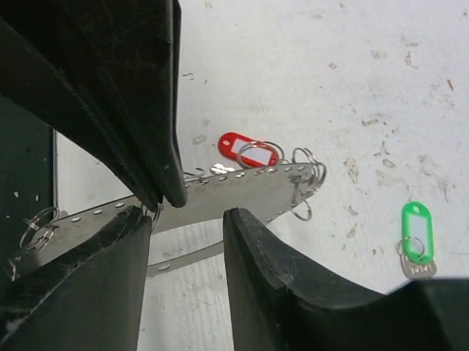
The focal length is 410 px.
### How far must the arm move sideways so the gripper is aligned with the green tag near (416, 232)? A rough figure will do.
Right: 17 cm.

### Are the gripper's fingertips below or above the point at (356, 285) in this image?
Above.

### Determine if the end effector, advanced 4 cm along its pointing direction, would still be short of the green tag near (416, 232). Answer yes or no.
Yes.

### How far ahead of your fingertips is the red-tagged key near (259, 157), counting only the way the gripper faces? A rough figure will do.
Approx. 13 cm.

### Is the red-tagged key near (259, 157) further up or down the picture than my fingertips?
Up.

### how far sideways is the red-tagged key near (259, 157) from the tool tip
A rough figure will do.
Right: 5 cm.

